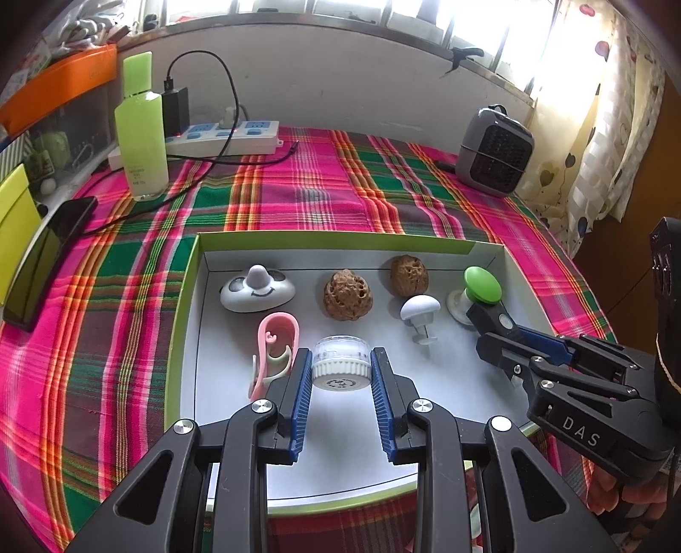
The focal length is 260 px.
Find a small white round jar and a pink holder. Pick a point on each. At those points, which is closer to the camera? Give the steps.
Small white round jar: at (340, 367), depth ≈ 10.5 cm
Pink holder: at (277, 345), depth ≈ 13.2 cm
Depths: 10.5 < 13.2
Answer: small white round jar
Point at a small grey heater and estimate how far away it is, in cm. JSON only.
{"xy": [495, 152], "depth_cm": 29.4}
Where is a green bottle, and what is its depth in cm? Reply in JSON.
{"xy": [142, 140], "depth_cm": 15.9}
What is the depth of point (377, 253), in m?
0.180
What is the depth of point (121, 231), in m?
0.174
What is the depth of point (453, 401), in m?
0.141
